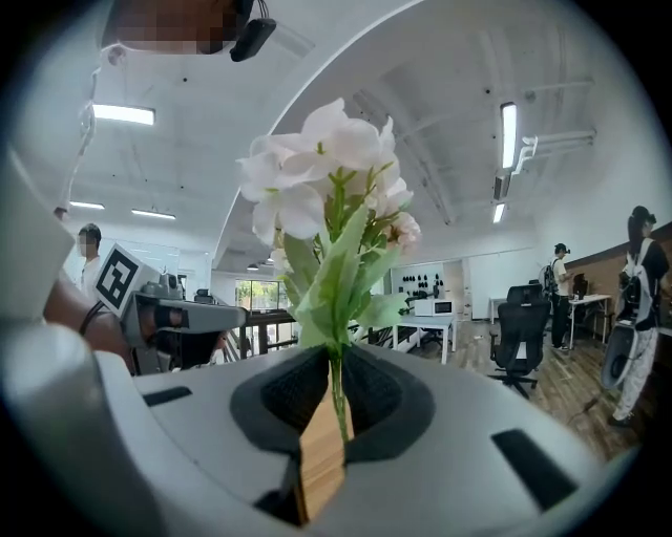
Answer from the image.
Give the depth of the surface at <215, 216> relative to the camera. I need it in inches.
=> 171.6 in
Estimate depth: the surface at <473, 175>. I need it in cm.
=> 236.6 cm
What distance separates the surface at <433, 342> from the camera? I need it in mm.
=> 2839 mm
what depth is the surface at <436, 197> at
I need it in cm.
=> 334.4 cm
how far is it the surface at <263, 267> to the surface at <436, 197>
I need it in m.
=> 7.655 m
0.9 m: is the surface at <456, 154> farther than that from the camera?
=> Yes
